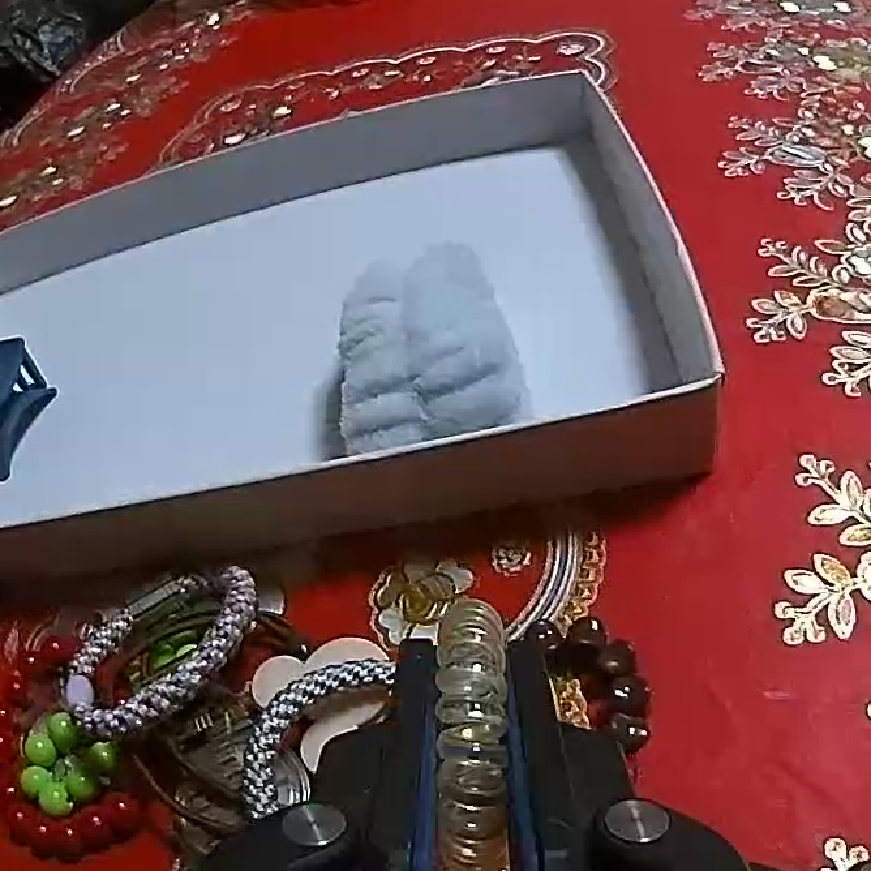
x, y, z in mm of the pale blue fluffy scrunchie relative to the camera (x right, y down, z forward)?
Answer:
(-7, -29, 208)
